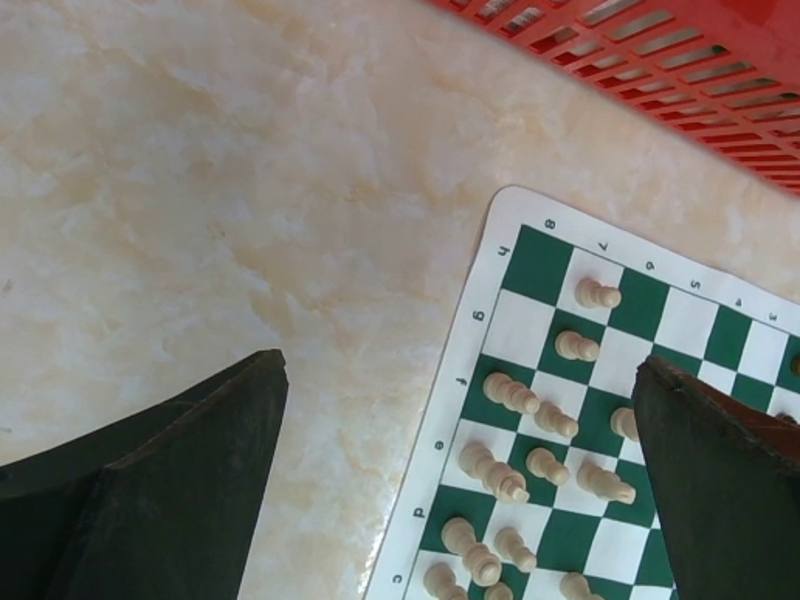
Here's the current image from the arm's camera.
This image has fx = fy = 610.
Operator: Moving the board located at <731, 332> away from the photo's centre by pulling: which side is the puller on, left or right?
Robot: right
Operator: Which half of the photo, left or right, would you crop off to keep the part of the board located at <731, 332>?
Robot: left
